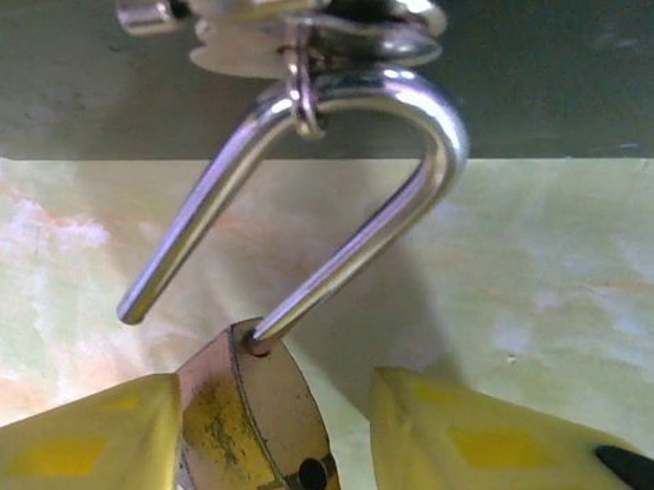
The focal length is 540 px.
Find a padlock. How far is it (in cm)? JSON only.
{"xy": [258, 461], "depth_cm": 8.2}
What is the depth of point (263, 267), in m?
0.11
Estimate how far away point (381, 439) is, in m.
0.09
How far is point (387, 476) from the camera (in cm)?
8.5
